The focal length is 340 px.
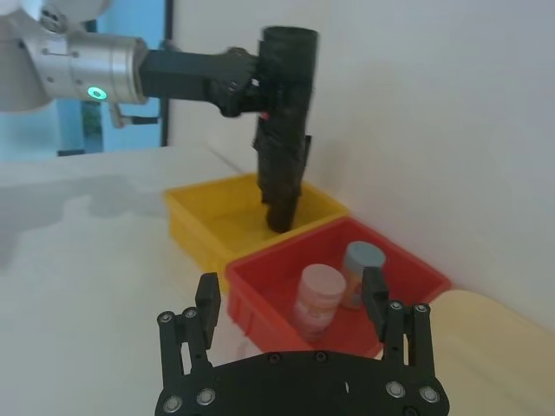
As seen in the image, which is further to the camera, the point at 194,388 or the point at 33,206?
the point at 33,206

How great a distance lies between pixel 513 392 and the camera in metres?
0.382

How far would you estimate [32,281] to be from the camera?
403 millimetres

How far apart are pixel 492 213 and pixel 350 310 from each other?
208 mm

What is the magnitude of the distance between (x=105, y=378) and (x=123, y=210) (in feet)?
0.918

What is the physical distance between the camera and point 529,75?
340mm

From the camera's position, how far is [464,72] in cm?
38.7

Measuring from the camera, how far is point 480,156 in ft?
1.285

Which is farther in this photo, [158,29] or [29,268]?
[158,29]

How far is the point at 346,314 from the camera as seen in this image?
0.440 meters

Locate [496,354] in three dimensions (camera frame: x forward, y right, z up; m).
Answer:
(0.401, 0.259, -0.174)

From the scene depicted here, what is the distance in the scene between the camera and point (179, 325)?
14.1 cm

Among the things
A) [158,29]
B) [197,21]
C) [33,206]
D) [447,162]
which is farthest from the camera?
[158,29]

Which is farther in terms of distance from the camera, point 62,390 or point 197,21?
point 197,21

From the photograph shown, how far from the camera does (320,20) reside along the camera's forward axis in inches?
20.51

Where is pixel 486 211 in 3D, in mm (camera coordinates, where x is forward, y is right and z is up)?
(399, 245, -3)

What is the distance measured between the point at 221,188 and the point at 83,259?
8.63 inches

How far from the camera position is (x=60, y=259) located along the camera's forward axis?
0.436m

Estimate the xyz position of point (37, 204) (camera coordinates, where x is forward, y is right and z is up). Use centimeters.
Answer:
(51.6, -36.9, 0.6)

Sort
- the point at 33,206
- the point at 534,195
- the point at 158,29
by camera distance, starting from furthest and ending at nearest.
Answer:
the point at 158,29
the point at 33,206
the point at 534,195

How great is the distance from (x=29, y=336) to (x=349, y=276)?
14.02 inches

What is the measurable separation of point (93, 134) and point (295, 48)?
7.287ft

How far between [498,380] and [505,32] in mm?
386
